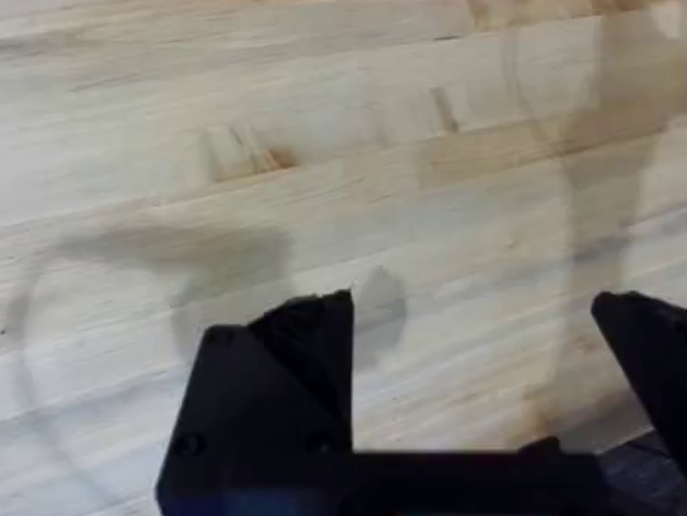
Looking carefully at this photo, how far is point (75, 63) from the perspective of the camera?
16.57 inches

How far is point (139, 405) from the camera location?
0.43 metres

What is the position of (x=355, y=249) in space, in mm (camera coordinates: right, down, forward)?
(11, -7, 483)

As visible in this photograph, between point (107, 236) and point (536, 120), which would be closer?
point (107, 236)

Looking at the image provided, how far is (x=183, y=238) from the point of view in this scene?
440 mm

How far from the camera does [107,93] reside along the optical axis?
427mm

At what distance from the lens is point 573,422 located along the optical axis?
21.54 inches

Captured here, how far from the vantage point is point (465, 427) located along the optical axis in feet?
1.68

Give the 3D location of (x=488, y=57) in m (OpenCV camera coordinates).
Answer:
(0.144, -0.198, 0.528)

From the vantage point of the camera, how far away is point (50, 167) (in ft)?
1.36

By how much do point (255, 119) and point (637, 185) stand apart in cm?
41.6

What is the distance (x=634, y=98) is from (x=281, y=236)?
42.0 cm

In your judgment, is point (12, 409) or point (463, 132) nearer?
point (12, 409)

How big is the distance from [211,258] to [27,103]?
17.9 centimetres

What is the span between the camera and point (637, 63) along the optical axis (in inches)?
22.92

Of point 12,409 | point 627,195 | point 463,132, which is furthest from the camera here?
point 627,195

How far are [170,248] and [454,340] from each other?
273 millimetres

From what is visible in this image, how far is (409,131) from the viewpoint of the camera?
501mm

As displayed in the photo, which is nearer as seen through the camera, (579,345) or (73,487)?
(73,487)

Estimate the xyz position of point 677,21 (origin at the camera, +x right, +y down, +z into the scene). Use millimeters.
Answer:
(379, -268, 601)

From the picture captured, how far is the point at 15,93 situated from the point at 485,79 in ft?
1.34

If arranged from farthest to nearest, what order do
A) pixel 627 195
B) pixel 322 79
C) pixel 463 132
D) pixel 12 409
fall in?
1. pixel 627 195
2. pixel 463 132
3. pixel 322 79
4. pixel 12 409

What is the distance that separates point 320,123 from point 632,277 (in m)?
0.38
